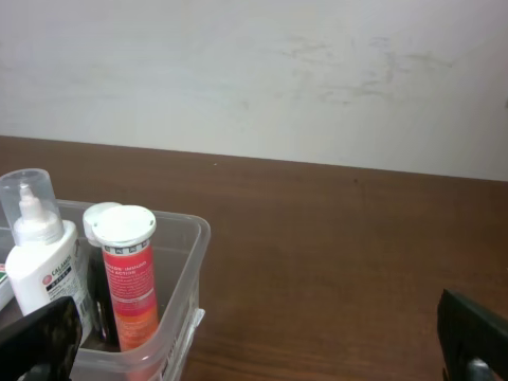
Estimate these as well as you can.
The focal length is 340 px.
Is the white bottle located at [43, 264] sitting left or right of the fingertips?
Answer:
Pretty sure it's left.
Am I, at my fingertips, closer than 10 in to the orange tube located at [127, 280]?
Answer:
yes
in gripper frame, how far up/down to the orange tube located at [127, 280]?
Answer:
Move the gripper 2.3 in down.
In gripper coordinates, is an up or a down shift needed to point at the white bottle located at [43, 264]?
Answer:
Move down.
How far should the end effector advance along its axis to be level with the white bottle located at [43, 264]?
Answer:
4.4 in forward.
